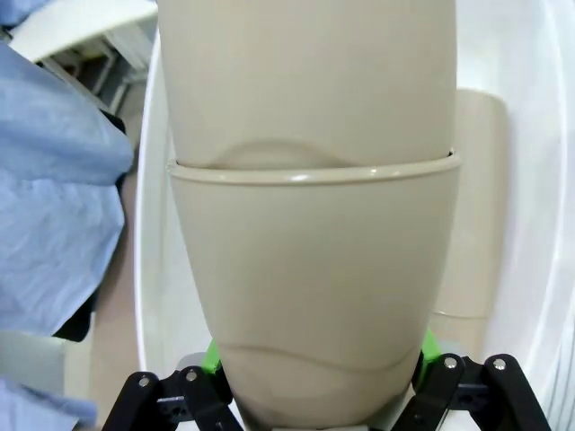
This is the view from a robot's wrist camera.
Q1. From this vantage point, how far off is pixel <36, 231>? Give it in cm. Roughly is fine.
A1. 32 cm or so.

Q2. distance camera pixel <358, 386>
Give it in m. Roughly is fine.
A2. I'd say 0.08 m.

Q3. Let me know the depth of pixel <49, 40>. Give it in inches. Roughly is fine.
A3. Close to 34 in.

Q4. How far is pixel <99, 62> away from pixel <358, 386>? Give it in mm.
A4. About 3114 mm.

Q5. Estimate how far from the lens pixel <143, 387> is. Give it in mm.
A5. It's roughly 86 mm from the lens.

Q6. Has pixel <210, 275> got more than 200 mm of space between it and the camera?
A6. No

